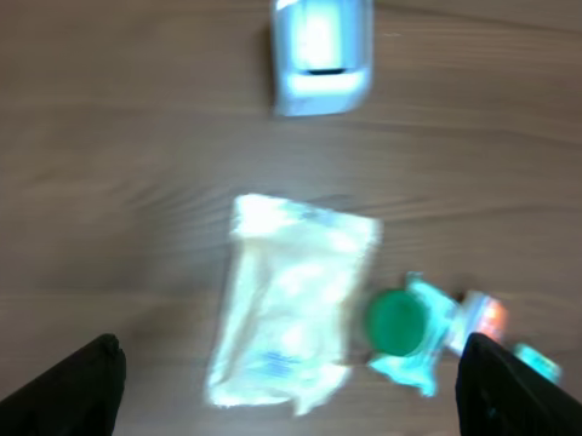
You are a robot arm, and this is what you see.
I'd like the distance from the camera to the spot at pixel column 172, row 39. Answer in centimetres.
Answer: 45.7 centimetres
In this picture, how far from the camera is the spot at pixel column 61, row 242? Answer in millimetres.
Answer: 405 millimetres
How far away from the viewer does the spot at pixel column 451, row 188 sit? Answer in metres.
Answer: 0.519 metres
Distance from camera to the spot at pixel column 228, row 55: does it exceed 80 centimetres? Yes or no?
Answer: no
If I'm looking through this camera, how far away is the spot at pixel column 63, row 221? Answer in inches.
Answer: 16.1 inches
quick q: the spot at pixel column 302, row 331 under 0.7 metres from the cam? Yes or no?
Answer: yes
